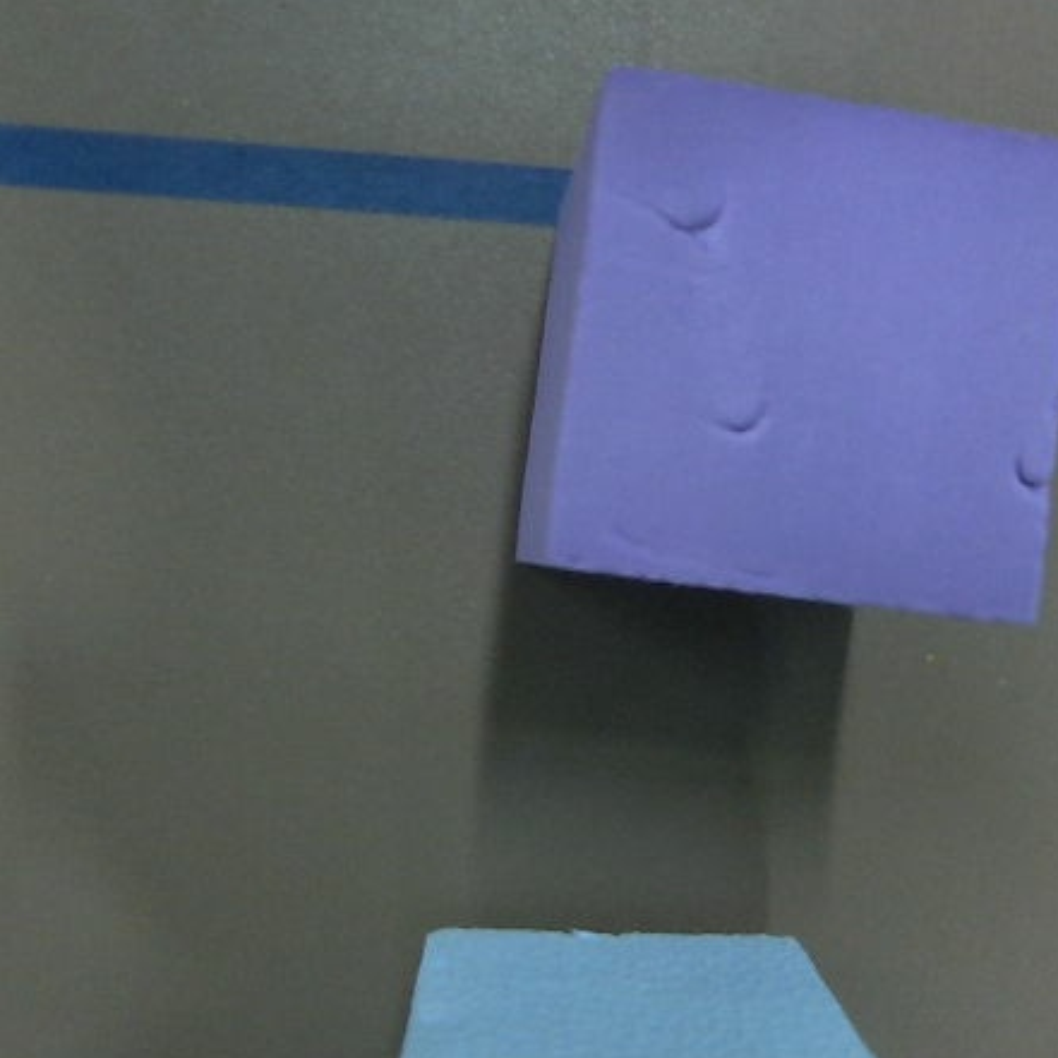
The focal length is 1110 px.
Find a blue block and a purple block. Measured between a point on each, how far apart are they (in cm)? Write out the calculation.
Blue block: pixel (552, 1037), depth ~ 14.0 cm
Purple block: pixel (804, 353), depth ~ 13.1 cm
Gap across the image ~ 9.0 cm
Depth gap = 14.0 - 13.1 = 0.9 cm
Straight-line distance = sqrt(gap across the image**2 + depth gap**2) = sqrt(9.0**2 + 0.9**2) = 9.0 cm
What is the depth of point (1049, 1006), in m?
0.20
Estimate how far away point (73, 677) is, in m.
0.18
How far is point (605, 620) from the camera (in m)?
0.19
